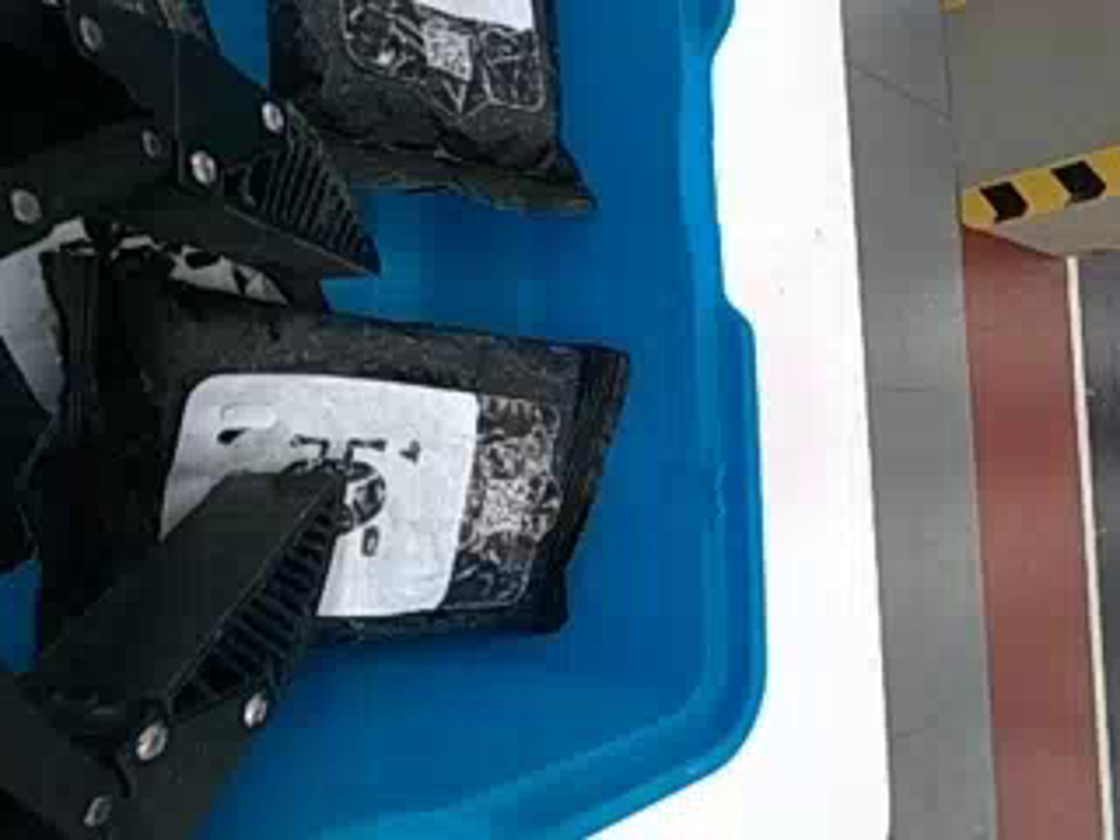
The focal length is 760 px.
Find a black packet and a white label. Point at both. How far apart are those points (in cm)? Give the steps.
Black packet: pixel (176, 344), depth ≈ 15.3 cm
White label: pixel (267, 425), depth ≈ 16.4 cm
Gap across the image ≈ 2.1 cm
Depth gap = 16.4 - 15.3 = 1.1 cm
Total distance = sqrt(gap across the image^2 + depth gap^2) = sqrt(2.1^2 + 1.1^2) = 2.4 cm
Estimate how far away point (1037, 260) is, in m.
2.476
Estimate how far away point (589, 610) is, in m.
0.224
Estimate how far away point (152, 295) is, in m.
0.152
